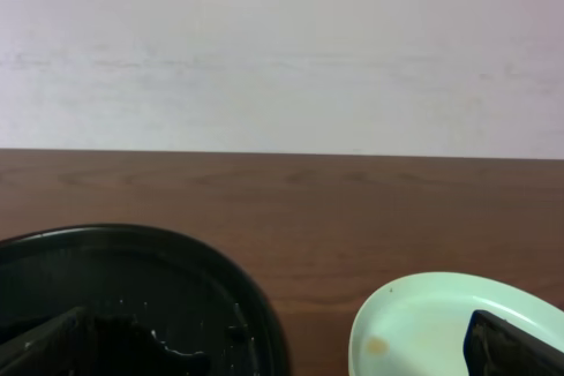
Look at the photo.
Question: Distance from the end of the fingers to the plate seen at x=408, y=373, please. A rough figure will do. Tell me briefly.
Answer: roughly 21 cm

